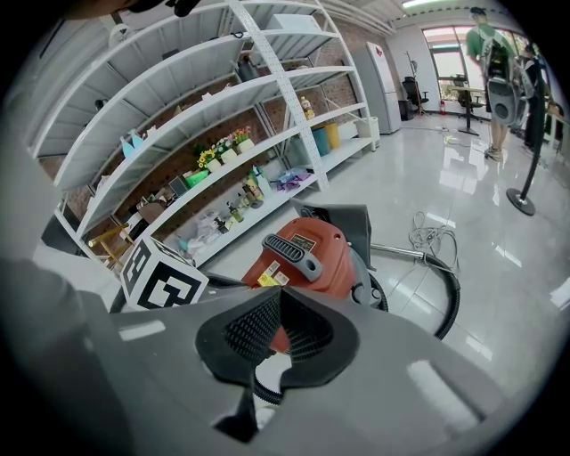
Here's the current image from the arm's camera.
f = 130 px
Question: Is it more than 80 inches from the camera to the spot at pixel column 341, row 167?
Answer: No

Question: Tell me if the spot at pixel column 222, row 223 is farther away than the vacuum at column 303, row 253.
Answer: Yes

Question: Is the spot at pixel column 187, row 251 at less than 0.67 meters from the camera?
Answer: No

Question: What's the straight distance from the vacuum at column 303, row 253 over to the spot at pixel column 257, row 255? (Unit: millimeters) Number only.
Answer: 771

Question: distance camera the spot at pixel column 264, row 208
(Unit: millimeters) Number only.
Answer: 1021

